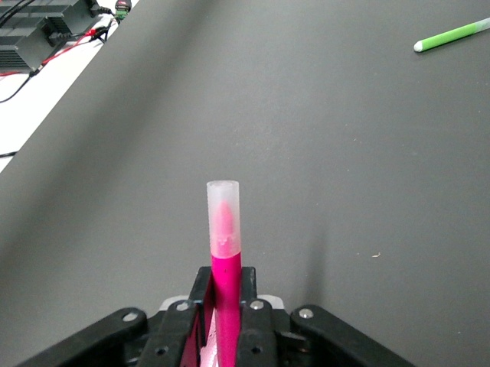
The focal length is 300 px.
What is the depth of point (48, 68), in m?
0.62
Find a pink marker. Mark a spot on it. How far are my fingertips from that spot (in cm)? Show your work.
Where the fingertips would meet: pixel (228, 298), depth ~ 16.4 cm
Pink marker: pixel (223, 196), depth ~ 13.7 cm
Ahead = object depth - fingertip depth = 13.7 - 16.4 = -2.7 cm
Right of the fingertips ~ 0.0 cm
Down from the fingertips ~ -5.8 cm
Total distance = sqrt(ahead**2 + right**2 + down**2) = sqrt((-2.7)**2 + 0.0**2 + (-5.8)**2) = 6.4 cm
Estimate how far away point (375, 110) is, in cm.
40.9
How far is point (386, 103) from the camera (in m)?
0.41
